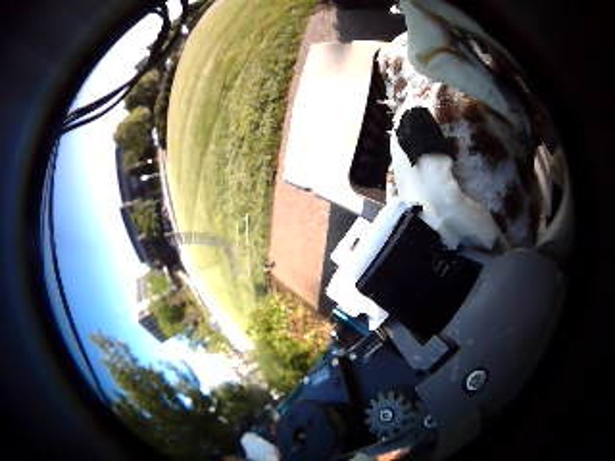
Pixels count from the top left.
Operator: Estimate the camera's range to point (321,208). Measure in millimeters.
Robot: It's 1180 mm away.
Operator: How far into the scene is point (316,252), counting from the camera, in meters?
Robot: It's roughly 1.392 m from the lens.
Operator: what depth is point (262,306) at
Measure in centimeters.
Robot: Approximately 186.7 cm.
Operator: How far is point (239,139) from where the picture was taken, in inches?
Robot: The depth is 59.2 in.
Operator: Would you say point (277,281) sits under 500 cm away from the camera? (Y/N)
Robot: Y
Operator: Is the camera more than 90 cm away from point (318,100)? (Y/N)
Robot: N
